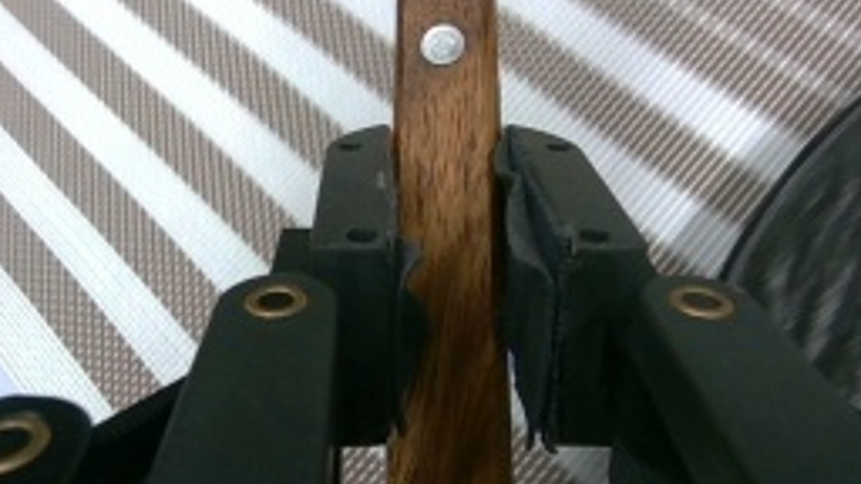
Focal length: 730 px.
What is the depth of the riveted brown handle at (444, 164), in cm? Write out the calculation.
True size: about 1.4 cm
Edges: (395, 164), (492, 164)
Size in pixels = 492 - 395 = 97 px
Distance from the camera = focal length * true size / size in pixels = 730 * 1.4 / 97 = 10.5 cm
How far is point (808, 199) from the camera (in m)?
0.121
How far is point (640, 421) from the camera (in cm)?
7.9
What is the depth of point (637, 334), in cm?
7.6
